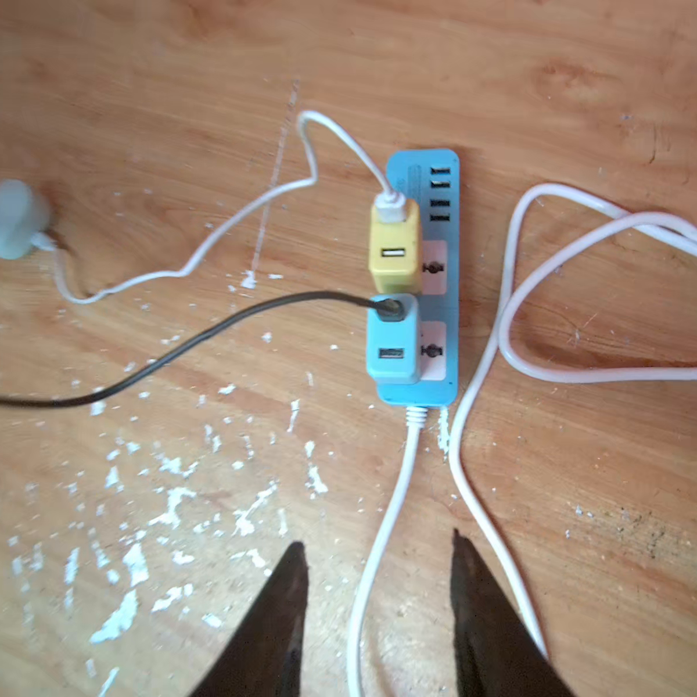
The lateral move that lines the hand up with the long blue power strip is 25 mm right.
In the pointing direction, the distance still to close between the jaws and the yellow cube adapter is 144 mm.
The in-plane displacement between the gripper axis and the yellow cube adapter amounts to 6 mm right and 40 mm up.
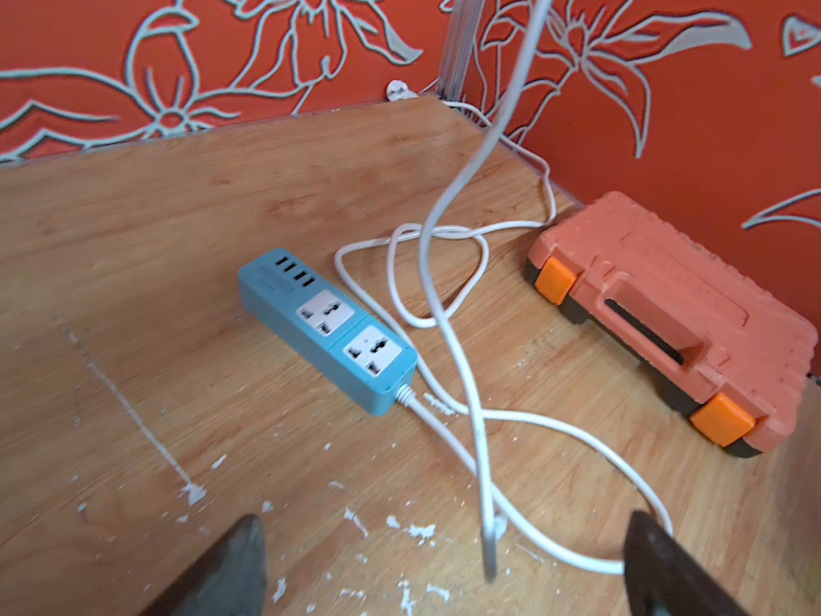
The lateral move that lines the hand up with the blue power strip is 84 mm left.
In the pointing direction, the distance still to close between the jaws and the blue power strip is 217 mm.
